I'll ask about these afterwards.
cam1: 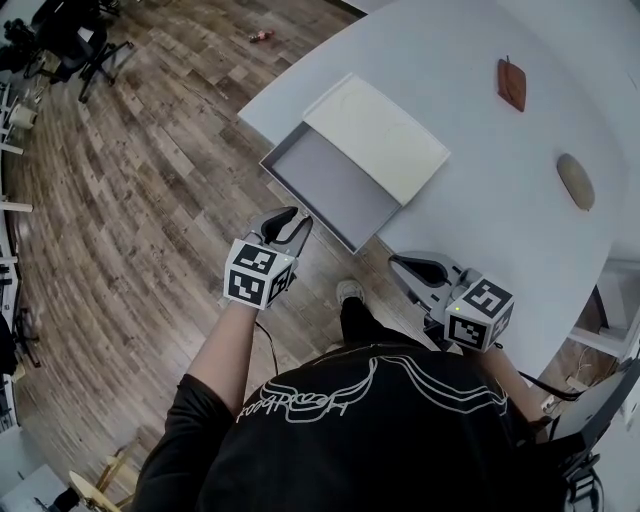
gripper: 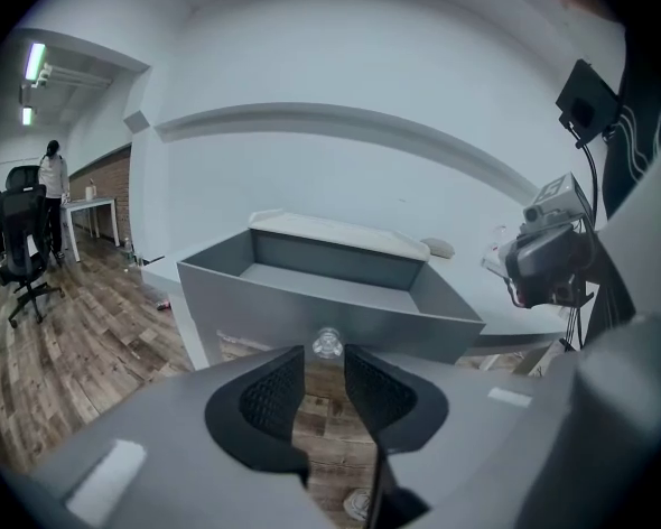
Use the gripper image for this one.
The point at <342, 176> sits 1.060 m from the camera.
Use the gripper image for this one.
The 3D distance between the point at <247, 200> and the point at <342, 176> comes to 0.733 m.
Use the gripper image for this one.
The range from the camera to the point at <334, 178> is 1.070 m.
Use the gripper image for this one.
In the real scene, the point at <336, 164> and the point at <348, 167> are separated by 0.085 m, point to point.
